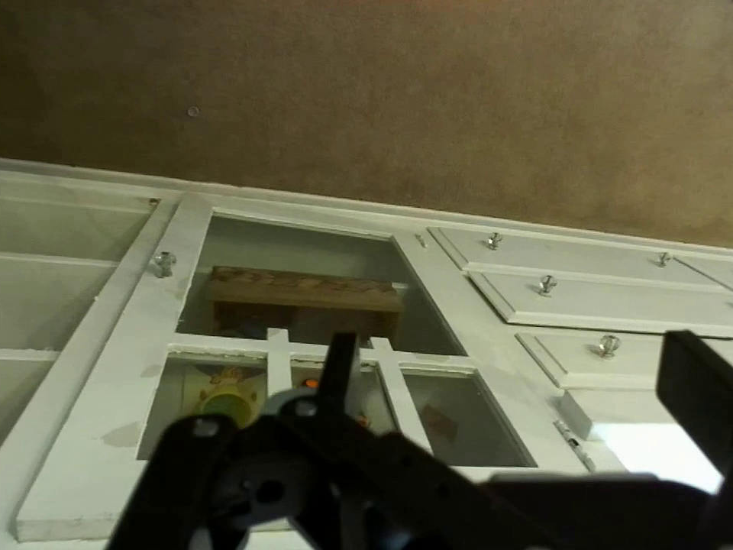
range delta point (x=594, y=122) minus point (x=508, y=290) (feet): 1.2
point (x=372, y=79) camera range (feet): 3.9
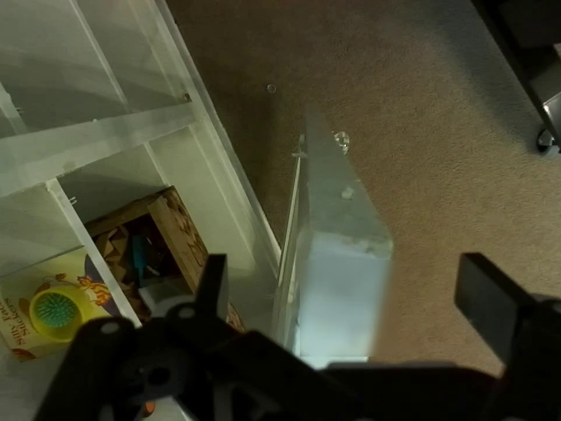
range delta point (x=197, y=216) minus point (x=17, y=294) (feet): 1.8
point (x=253, y=233) camera range (feet): 3.3
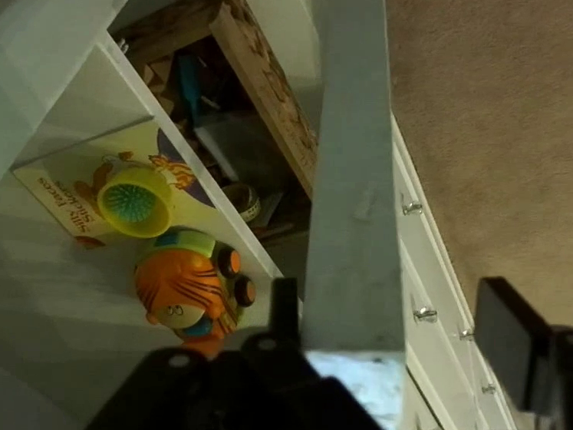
point (x=56, y=336) camera range (feet): 2.0
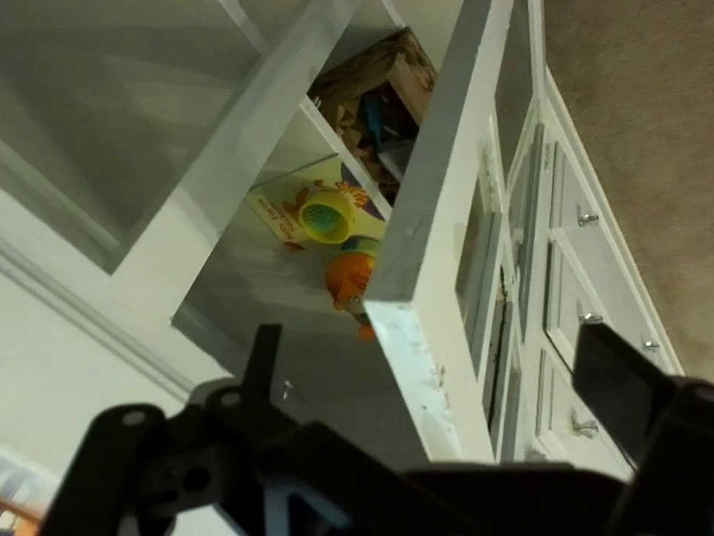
point (x=115, y=274) camera range (feet): 1.0
